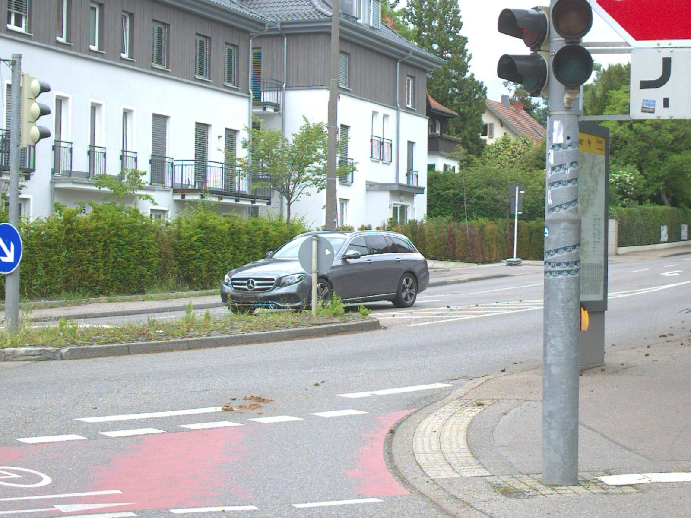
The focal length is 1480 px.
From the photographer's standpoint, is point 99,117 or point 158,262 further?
point 99,117

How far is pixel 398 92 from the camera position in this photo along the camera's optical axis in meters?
65.2

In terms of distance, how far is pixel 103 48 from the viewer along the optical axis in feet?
147

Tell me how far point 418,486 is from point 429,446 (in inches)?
62.5

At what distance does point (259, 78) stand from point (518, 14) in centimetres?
4531

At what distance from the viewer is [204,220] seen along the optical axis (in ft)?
136

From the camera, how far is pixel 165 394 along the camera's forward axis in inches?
538

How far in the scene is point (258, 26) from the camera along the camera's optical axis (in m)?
53.2

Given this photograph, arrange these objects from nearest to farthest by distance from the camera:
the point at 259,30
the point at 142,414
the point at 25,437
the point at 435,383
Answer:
the point at 25,437, the point at 142,414, the point at 435,383, the point at 259,30

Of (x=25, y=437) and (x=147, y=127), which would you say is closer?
(x=25, y=437)

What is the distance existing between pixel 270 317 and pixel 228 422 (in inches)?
390

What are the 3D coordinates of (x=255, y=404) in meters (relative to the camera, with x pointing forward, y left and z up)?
(13.16, 0.80, -1.28)

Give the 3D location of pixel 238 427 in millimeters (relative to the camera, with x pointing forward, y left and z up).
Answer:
(11586, 836, -1316)

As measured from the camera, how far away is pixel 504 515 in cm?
823

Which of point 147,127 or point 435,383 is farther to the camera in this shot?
point 147,127

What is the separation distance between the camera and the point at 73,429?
37.2 feet

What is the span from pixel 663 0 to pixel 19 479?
15.9 ft

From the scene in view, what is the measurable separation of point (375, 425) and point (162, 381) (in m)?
3.52

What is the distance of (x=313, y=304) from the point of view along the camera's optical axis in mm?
25187

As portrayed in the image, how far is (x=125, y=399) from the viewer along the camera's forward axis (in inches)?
526

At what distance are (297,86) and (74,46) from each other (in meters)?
17.7

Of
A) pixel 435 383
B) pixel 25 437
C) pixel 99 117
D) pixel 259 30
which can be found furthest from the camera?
pixel 259 30

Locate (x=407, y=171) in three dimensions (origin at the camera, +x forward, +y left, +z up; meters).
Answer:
(65.99, -2.79, 3.89)
